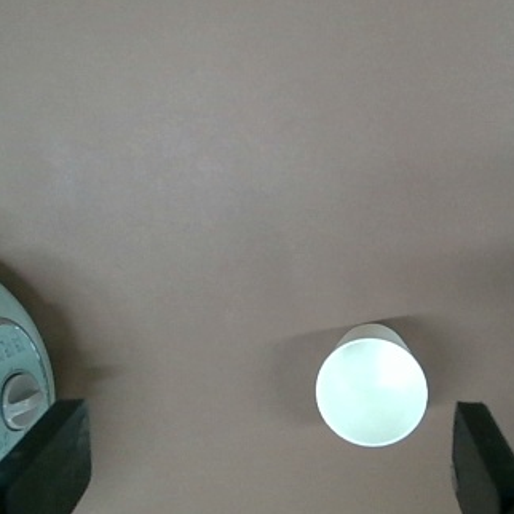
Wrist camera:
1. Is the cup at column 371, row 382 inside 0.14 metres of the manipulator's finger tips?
nope
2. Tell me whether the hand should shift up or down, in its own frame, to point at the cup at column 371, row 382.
down
